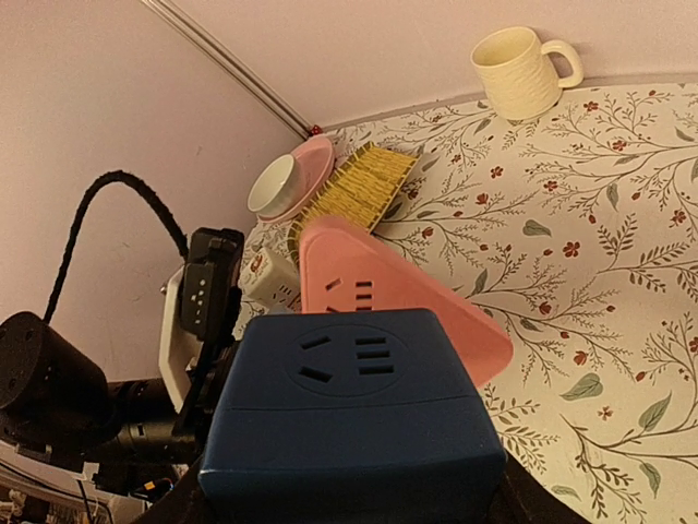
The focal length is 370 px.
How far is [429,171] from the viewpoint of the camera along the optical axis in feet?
1.561

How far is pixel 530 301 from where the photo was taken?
0.983 feet

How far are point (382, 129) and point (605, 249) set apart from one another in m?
0.439

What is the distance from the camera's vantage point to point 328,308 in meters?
0.175

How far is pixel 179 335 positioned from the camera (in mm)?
169

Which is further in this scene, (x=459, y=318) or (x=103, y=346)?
(x=103, y=346)

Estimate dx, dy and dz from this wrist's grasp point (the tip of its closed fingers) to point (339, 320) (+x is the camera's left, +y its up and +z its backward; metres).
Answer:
(0.004, 0.036, -0.006)

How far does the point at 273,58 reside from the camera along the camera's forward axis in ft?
2.159

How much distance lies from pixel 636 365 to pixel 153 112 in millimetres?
826

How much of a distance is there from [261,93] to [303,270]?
0.726m

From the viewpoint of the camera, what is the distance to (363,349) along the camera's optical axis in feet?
0.288

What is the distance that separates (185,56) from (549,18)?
2.228 feet

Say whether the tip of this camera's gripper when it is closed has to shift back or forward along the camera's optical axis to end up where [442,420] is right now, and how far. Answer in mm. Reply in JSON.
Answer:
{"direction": "back", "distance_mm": 27}

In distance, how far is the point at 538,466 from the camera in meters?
0.071

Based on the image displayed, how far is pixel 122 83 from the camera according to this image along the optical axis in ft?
1.899

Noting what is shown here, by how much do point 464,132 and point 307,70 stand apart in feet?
1.180

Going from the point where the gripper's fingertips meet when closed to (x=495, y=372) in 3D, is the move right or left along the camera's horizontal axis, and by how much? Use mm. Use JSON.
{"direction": "right", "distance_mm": 83}

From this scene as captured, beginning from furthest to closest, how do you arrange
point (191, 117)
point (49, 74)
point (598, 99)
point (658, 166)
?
point (191, 117) > point (49, 74) > point (598, 99) > point (658, 166)

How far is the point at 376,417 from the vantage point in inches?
2.67

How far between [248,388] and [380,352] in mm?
32

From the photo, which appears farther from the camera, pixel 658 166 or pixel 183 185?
pixel 183 185

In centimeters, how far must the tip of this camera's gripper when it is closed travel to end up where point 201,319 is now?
10.4

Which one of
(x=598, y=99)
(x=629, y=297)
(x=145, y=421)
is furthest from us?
(x=598, y=99)

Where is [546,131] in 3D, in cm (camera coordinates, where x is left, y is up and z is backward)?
(-22.8, 14.9, -37.4)

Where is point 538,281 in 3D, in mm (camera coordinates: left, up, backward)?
(-167, -19, -304)

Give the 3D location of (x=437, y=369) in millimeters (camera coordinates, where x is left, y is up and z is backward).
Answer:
(-20, -25, -81)
